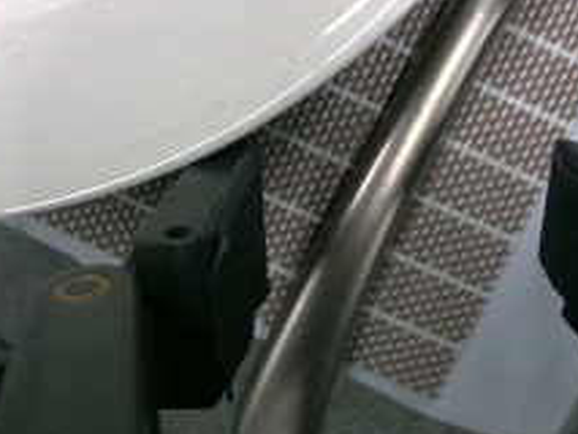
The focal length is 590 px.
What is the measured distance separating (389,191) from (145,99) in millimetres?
50

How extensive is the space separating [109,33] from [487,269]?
0.085 meters

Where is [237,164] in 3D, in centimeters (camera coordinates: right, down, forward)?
(-0.8, -0.8, 9.2)

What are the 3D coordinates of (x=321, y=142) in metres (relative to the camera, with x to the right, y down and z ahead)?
(0.007, -0.015, 0.122)

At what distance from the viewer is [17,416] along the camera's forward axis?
57mm

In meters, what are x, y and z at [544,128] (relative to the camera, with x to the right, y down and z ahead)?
(0.052, -0.018, 0.114)

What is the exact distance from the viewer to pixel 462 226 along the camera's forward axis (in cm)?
12.0

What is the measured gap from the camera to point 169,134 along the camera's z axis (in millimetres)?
92

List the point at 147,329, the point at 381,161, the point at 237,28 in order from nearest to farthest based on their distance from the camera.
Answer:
1. the point at 147,329
2. the point at 237,28
3. the point at 381,161

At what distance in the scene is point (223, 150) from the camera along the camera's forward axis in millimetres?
97

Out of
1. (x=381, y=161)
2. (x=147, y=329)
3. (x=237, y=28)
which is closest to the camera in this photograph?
(x=147, y=329)

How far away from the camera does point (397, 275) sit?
12.4cm

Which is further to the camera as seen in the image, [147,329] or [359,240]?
[359,240]

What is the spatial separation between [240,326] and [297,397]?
0.144ft

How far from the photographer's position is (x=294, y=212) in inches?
4.94

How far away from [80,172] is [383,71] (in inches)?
2.37

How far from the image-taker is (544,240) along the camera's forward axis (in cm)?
9.7

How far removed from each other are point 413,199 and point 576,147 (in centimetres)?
3.7

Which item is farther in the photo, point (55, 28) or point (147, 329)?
point (55, 28)

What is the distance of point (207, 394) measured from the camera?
8.0 centimetres

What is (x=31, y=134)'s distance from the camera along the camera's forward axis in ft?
0.324

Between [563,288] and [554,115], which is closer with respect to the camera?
[563,288]

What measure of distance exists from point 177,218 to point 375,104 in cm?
5.6
